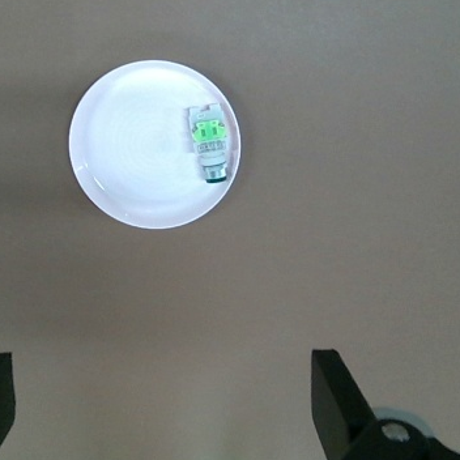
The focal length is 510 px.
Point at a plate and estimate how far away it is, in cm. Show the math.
Location: (136, 166)
Endpoints: (69, 144), (239, 144)
Apparent size = 239 - 69 = 170 px
Actual size ≈ 18.3 cm
Depth = focal length × actual size / apparent size = 510 × 18.3 / 170 = 54.9 cm
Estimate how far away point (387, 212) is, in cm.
58.2
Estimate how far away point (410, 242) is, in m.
0.591
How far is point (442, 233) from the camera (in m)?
0.589
